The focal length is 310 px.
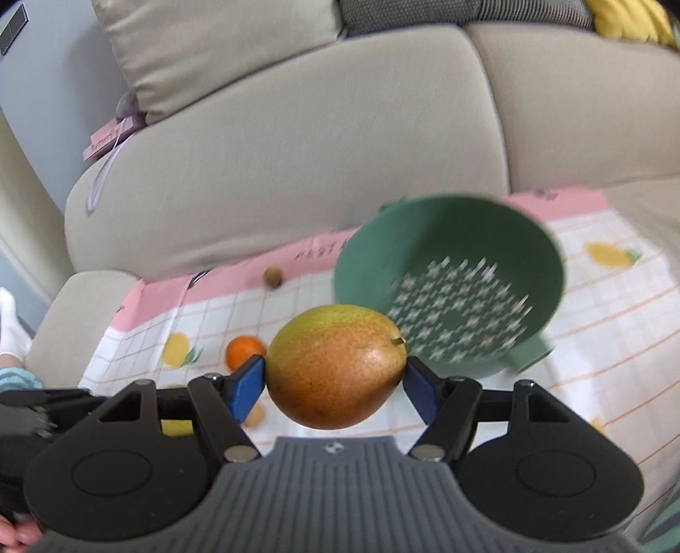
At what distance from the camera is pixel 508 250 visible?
0.29 meters

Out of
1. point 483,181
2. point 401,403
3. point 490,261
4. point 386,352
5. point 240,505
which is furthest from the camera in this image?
point 483,181

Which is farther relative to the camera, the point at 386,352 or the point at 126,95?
the point at 126,95

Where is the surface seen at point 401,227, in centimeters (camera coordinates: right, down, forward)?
(6.9, -6.2, 32.6)

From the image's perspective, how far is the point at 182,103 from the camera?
0.46 meters

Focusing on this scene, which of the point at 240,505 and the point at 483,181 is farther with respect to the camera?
the point at 483,181

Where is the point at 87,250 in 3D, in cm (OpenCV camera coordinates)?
(-58.0, -8.4, 57.9)

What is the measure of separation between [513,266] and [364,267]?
0.15m

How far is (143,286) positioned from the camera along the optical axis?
1.987 ft

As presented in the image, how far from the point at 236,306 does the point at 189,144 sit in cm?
29.6

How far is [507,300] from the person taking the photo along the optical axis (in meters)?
0.29

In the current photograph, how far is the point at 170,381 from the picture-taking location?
1.163 ft

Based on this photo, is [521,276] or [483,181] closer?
[521,276]

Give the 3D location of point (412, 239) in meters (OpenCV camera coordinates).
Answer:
(0.082, -0.050, 0.335)

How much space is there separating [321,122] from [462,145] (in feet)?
0.70

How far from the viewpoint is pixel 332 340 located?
11.7cm

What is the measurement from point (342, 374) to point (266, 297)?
0.31m

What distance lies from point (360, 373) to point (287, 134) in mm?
430

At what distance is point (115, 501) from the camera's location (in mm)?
37

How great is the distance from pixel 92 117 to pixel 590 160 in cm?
108.2

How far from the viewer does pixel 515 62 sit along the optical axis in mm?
348

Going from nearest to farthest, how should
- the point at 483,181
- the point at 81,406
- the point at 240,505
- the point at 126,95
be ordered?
the point at 240,505 < the point at 81,406 < the point at 483,181 < the point at 126,95

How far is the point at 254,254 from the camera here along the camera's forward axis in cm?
53.1
